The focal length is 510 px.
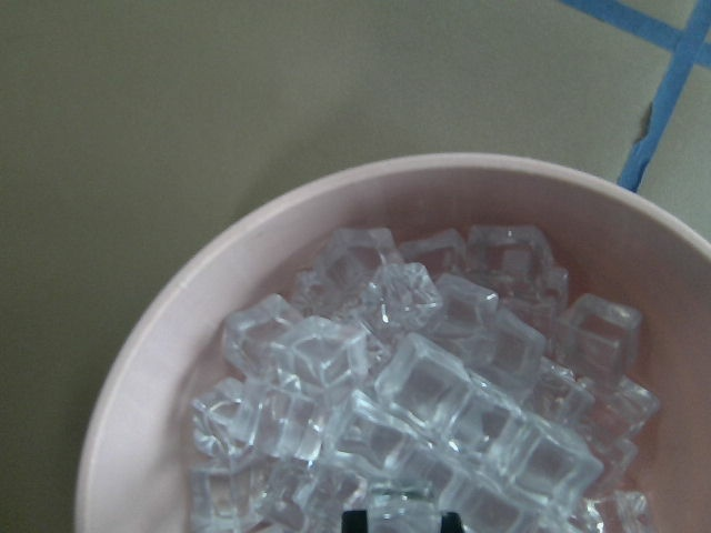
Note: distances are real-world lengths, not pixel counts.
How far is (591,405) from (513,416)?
0.04 m

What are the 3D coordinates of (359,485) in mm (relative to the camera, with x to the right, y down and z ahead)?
(1, 74, 172)

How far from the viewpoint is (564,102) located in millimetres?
224

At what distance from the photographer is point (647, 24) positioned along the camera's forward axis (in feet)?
0.73

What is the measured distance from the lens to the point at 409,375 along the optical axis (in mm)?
172

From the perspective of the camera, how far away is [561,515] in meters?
0.17

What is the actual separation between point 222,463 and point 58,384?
99 mm

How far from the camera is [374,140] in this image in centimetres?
22.4

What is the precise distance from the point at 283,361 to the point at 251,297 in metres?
0.02

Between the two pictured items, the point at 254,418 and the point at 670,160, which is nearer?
the point at 254,418

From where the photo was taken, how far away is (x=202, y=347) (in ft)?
0.56

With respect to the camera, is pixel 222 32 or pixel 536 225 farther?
pixel 222 32

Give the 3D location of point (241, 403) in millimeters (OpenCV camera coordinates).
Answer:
(-39, 47, 172)

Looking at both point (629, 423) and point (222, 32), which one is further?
point (222, 32)

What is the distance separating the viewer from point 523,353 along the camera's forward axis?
0.18m

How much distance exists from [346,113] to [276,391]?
0.12m

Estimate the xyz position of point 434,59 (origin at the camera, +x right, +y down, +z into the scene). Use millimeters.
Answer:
(34, -89, 222)

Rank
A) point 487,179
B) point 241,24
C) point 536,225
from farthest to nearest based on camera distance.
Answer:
point 241,24
point 536,225
point 487,179

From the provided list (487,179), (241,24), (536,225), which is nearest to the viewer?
(487,179)

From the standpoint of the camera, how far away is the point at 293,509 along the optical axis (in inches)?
6.97

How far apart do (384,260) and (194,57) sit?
0.12 metres

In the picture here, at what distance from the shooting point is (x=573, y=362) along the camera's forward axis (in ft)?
0.61

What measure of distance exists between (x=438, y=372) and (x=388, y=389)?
0.02 m
